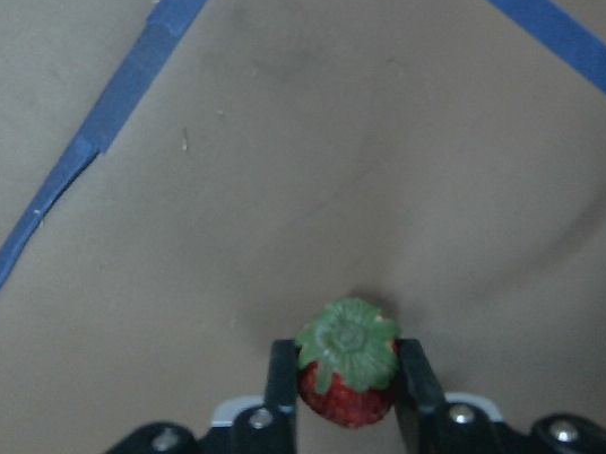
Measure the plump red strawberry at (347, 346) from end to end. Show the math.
Physical span ~ 3.4 cm
Edges: (347, 298), (347, 427)
Span in the image = 427 - 298 = 129 px
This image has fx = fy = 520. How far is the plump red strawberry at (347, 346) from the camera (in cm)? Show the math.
Depth = focal length * physical span / span in the image = 520 * 3.4 / 129 = 13.7 cm
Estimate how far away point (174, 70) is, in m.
0.149
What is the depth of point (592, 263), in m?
0.156
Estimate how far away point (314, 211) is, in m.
0.156
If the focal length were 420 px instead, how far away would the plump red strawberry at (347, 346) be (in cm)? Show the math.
Depth = focal length * physical span / span in the image = 420 * 3.4 / 129 = 11.1 cm
